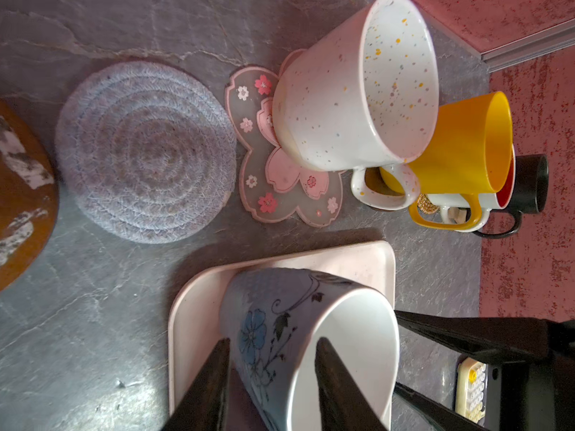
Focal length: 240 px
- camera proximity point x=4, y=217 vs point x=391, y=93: point x=4, y=217
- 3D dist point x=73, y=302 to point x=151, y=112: 11 centimetres
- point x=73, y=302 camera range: 13 centimetres
